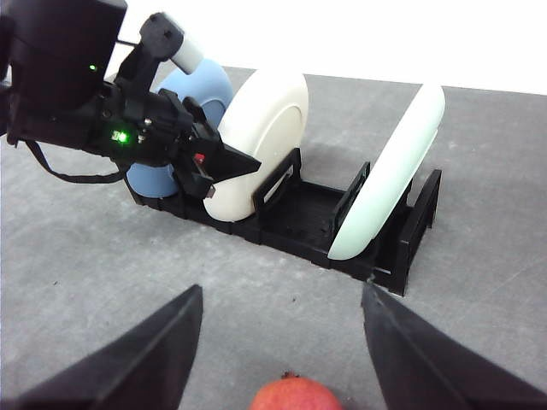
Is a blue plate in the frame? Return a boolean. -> true
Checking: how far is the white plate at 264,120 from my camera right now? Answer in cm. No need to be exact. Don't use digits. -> thirty-six centimetres
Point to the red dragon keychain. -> can't see any red dragon keychain
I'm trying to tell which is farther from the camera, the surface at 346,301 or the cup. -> not in this picture
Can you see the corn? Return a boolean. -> false
